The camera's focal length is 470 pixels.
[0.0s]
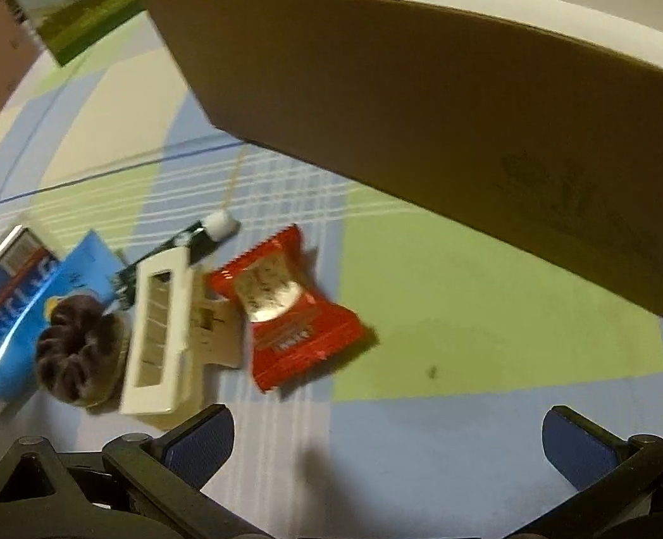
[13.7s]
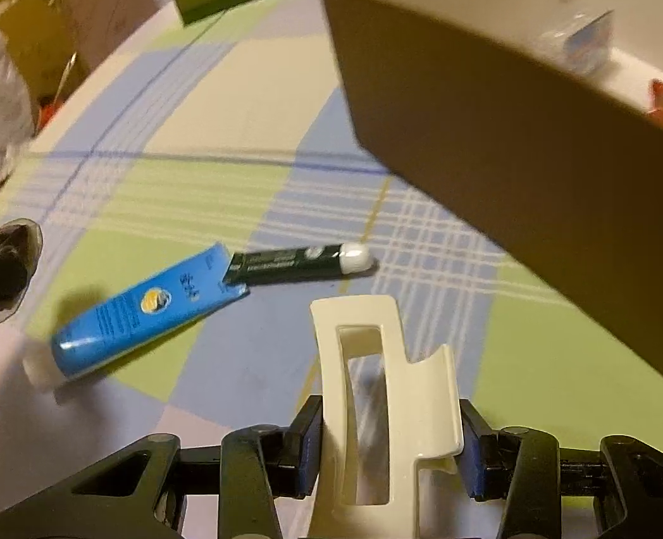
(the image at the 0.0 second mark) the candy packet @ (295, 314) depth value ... 19 cm
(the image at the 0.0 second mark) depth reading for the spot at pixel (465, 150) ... 17 cm
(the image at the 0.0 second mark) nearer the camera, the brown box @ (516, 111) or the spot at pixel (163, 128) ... The brown box @ (516, 111)
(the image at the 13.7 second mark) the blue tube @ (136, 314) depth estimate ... 25 cm
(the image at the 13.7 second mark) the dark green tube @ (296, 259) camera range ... 25 cm
